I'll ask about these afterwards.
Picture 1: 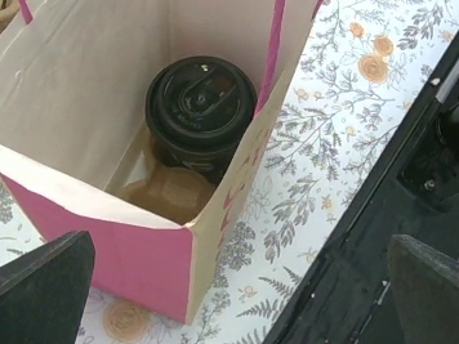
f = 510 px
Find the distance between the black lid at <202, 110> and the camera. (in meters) It's 0.397 metres away.
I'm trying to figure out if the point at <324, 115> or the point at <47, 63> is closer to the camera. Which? Should be the point at <47, 63>.
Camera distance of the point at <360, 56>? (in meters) Roughly 0.618 metres from the viewpoint.
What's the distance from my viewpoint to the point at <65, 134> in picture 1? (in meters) Its depth is about 0.339 metres.
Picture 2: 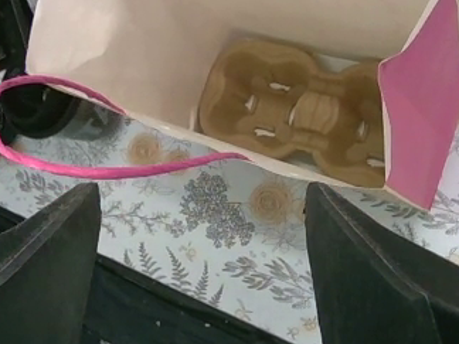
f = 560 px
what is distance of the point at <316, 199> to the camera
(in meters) 0.139 metres or so.
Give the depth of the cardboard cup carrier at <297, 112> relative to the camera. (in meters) Roughly 0.484 metres from the viewpoint.
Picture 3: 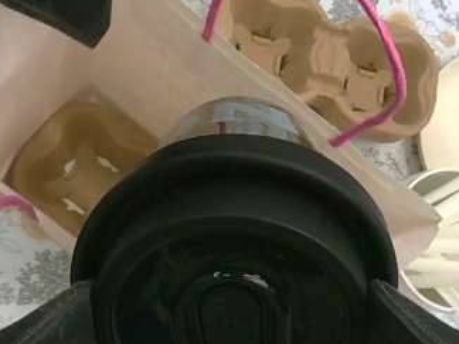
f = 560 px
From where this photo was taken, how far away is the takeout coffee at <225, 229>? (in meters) Maybe 0.125 metres.
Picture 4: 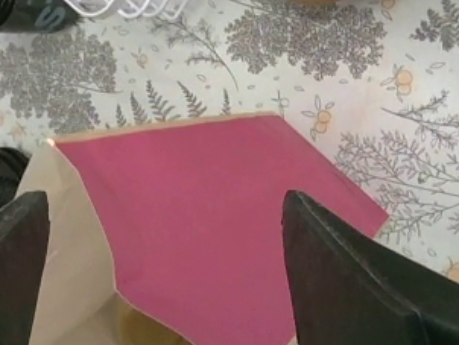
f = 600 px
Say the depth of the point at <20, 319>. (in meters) 0.122 metres from the camera.
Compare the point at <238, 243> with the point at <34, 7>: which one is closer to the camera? That's the point at <238, 243>.
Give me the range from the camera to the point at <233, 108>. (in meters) The camera is 0.469 metres from the point at <233, 108>.
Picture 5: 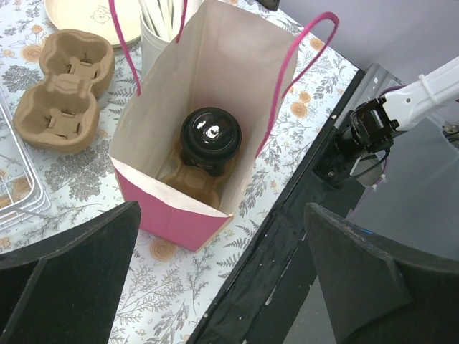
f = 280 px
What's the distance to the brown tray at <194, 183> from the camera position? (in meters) Around 0.466 metres.
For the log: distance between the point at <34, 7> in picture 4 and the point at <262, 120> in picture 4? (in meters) 0.211 metres or so.
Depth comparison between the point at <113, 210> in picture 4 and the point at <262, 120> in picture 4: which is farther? I'd go with the point at <262, 120> in picture 4.
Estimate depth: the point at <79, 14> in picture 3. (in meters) 0.208 metres.
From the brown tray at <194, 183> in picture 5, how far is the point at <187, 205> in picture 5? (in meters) The distance is about 0.235 metres.
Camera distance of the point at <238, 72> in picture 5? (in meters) Maybe 0.361 metres.
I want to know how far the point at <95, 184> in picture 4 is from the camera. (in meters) Close to 0.213 metres.
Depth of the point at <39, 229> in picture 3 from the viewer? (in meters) 0.465 metres.
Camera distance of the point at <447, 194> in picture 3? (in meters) It's 0.417 metres away.
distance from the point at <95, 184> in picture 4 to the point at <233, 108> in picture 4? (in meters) That's roughly 0.267 metres.
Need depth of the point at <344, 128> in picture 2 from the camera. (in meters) Roughly 0.478 metres.
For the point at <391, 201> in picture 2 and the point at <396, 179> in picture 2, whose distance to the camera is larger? The point at <391, 201> in picture 2 is more distant.
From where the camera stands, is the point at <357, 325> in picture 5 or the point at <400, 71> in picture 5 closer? Pretty sure it's the point at <357, 325> in picture 5.
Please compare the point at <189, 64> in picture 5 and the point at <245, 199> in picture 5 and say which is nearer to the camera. The point at <189, 64> in picture 5, by the look of it.
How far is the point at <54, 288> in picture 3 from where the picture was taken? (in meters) The depth is 0.459 metres.
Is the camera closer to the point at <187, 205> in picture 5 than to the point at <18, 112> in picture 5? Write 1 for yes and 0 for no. 1
